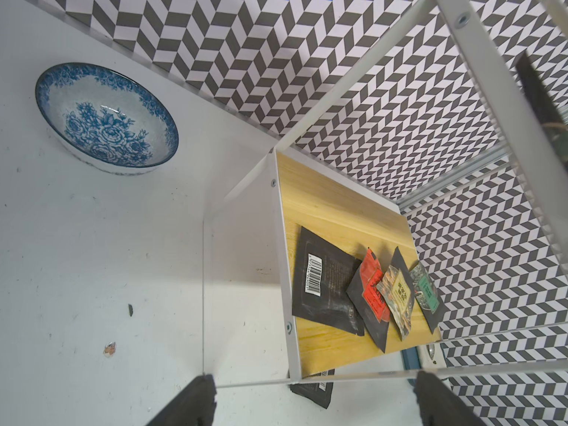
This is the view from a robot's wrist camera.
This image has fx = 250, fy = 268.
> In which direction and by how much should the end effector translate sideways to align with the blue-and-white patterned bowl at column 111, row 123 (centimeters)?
22.5 cm left, more or less.
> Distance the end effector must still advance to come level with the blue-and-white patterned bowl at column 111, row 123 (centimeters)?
25.8 cm from the fingertips.
